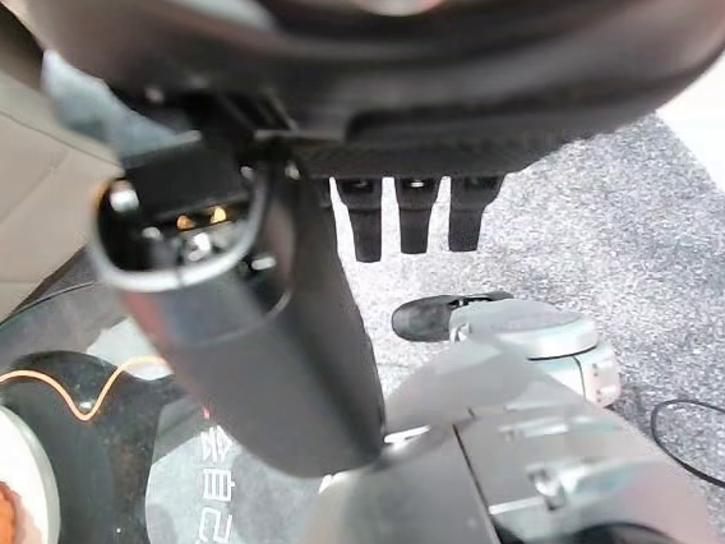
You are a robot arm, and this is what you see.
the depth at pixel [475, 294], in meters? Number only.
0.560
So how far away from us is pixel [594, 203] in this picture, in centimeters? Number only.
52.3
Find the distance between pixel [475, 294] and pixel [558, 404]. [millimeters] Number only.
478
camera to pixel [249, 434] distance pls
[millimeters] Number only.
67
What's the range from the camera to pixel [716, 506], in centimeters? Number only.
45.2
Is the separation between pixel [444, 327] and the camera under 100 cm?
Yep.
